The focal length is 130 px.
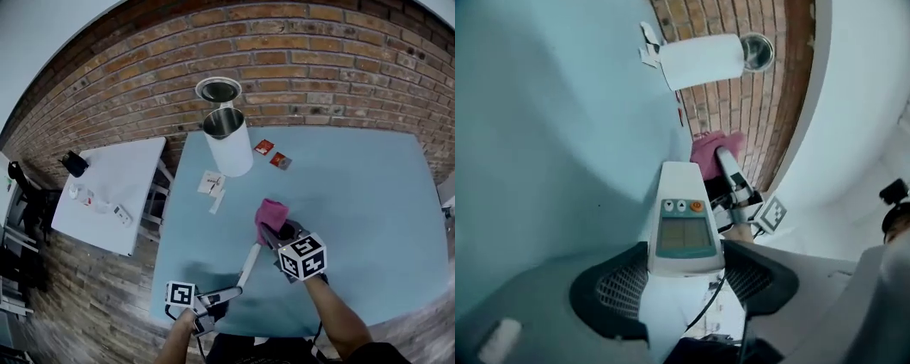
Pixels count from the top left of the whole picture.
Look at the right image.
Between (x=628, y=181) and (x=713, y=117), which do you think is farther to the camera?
(x=713, y=117)

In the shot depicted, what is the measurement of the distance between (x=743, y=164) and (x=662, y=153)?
86.2 cm

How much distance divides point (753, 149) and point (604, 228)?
3.079 feet

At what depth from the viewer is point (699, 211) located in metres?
0.11

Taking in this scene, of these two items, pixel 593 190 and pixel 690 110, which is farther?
pixel 690 110

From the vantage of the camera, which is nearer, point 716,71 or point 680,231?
point 680,231

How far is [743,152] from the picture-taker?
832 mm

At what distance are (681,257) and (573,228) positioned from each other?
0.07 m

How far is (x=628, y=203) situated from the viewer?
11.8 centimetres

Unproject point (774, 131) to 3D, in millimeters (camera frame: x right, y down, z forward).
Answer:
(574, -316, 676)

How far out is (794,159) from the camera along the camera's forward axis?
26.51 inches

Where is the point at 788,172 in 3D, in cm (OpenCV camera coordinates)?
(75.8, -6.4, 77.5)

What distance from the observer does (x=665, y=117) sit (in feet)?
0.86

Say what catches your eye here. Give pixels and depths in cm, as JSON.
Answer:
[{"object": "remote control", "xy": [683, 221], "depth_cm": 10.2}]

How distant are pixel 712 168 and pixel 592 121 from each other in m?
0.20

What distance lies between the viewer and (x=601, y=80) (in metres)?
0.08

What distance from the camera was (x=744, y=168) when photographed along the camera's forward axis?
967mm

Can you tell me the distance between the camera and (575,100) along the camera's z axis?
6.3cm
